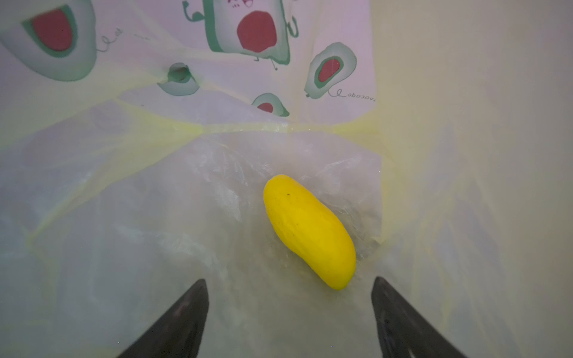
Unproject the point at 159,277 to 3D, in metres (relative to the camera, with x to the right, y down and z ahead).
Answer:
(-0.135, 0.101, 0.211)

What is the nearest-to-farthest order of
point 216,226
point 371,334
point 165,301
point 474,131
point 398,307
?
1. point 398,307
2. point 371,334
3. point 165,301
4. point 216,226
5. point 474,131

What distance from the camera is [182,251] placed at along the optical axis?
226 mm

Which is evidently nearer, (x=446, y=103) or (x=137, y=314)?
(x=137, y=314)

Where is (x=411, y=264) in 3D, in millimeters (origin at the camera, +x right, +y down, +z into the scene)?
(128, 88, 209)

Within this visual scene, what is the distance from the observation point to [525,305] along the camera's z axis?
0.185m

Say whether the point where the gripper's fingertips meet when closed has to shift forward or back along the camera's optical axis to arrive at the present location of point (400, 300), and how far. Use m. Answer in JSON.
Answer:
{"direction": "back", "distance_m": 0.017}

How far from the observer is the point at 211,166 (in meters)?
0.304

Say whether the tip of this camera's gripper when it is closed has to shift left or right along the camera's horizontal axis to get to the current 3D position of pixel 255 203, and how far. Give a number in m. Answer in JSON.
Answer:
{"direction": "left", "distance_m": 0.041}

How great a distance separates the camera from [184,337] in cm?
7.7

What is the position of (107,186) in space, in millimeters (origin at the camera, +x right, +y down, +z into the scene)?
(-257, 16, 285)

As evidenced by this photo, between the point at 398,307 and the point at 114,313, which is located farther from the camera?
the point at 114,313

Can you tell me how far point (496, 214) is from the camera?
0.239 m

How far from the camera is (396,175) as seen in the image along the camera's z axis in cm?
27.8

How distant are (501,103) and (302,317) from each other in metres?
0.496

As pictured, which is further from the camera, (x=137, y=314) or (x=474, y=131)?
(x=474, y=131)

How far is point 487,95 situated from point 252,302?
0.519m

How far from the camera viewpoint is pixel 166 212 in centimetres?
25.7

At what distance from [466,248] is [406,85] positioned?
328 millimetres

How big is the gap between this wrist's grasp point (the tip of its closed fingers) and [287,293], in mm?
119

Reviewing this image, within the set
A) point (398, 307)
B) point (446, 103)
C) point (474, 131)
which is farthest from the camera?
point (446, 103)

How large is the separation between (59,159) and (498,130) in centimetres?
71.1

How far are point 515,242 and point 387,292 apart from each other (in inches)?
9.89

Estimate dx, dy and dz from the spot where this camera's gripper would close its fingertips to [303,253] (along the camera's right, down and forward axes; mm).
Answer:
(16, 19, 93)

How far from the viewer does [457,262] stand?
209 mm

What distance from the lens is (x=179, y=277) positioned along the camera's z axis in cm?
21.0

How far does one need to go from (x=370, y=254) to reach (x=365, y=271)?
19 millimetres
